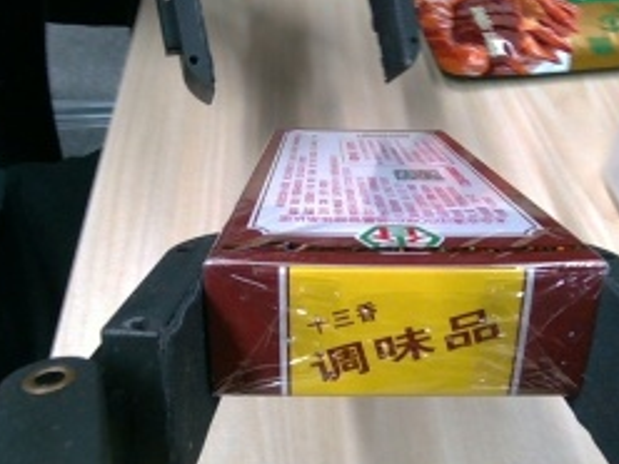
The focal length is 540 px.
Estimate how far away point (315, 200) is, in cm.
10.7
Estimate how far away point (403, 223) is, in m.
0.092
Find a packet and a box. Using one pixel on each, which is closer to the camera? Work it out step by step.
Packet: at (552, 3), depth ≈ 33.2 cm
Box: at (398, 283), depth ≈ 7.7 cm
Compare the depths: 7.7 < 33.2
Closer: box
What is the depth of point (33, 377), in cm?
6.5
